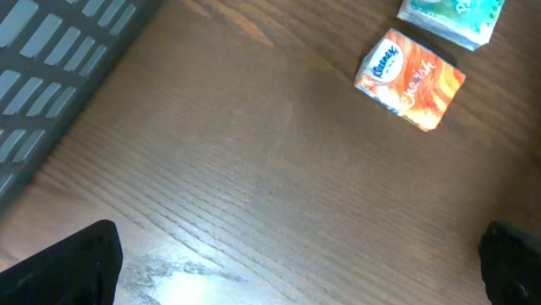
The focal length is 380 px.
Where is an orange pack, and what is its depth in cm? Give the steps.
Location: (410, 79)
Edge pixels: (369, 53), (449, 105)
Size in pixels = √((449 − 369)² + (105 − 53)²) = 95 px
True size ≈ 7.5 cm
Distance = focal length × true size ÷ size in pixels = 380 × 7.5 ÷ 95 = 30.0 cm
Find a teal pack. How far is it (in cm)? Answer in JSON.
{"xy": [455, 2], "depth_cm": 30.6}
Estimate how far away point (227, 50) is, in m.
0.325
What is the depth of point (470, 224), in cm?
31.1
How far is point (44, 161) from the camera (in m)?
0.307
